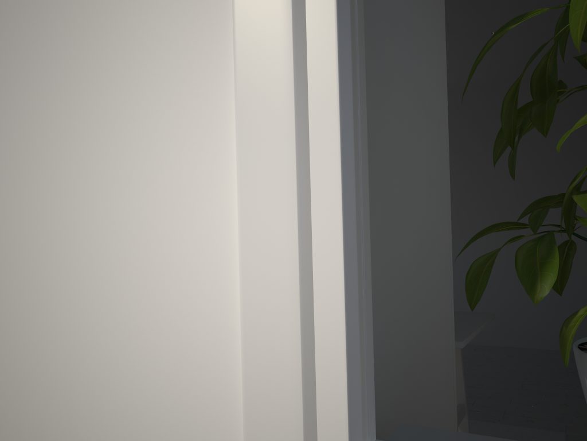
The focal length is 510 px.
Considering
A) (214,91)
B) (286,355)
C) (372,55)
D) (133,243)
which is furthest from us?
(372,55)

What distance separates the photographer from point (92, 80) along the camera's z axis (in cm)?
37

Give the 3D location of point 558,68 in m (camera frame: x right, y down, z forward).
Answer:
(2.41, -1.56, 4.62)

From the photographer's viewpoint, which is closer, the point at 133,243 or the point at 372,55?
the point at 133,243

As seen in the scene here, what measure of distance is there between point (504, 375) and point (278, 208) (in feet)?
13.3

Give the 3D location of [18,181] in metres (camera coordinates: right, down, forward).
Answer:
(-0.23, -0.05, 0.42)

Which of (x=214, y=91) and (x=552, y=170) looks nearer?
(x=214, y=91)

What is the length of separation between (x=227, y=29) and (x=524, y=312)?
201 inches

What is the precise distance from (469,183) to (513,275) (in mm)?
996

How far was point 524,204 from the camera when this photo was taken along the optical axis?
15.8ft

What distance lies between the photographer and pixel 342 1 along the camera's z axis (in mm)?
272

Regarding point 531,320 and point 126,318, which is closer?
point 126,318

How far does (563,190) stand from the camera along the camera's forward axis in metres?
4.66

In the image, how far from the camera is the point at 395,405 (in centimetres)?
63

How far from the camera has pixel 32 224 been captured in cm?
41

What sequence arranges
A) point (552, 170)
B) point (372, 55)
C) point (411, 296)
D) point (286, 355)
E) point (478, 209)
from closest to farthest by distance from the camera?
point (286, 355)
point (372, 55)
point (411, 296)
point (552, 170)
point (478, 209)

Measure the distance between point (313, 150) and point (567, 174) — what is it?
16.6ft

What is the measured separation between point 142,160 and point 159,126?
0.09ft

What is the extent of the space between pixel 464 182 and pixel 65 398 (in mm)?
5118

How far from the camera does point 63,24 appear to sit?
389mm

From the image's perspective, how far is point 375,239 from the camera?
23.2 inches

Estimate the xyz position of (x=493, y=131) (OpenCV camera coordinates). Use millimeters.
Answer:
(1955, -1064, 4957)

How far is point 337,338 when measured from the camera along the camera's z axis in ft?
0.89
